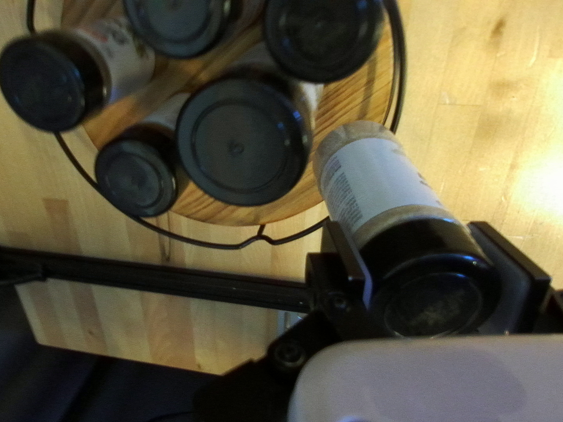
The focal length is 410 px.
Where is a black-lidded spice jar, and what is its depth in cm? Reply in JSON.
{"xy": [69, 69], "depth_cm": 18.2}
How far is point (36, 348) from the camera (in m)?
0.70
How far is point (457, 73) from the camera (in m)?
0.27
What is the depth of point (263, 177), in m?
0.17
